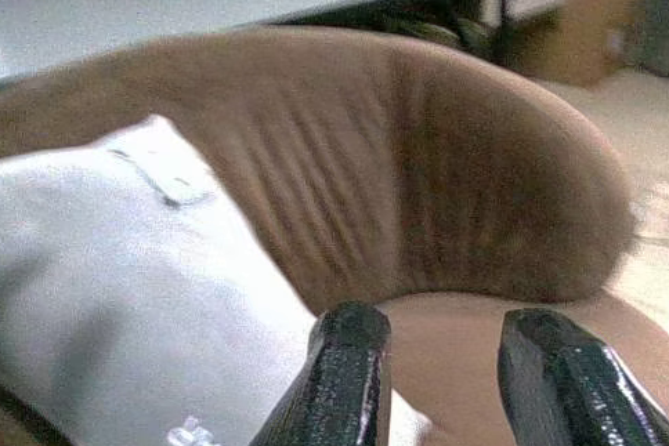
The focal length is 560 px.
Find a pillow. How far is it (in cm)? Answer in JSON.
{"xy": [85, 303], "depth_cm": 38.4}
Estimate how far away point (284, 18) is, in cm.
83.6
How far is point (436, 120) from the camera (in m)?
0.733
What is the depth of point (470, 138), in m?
0.729
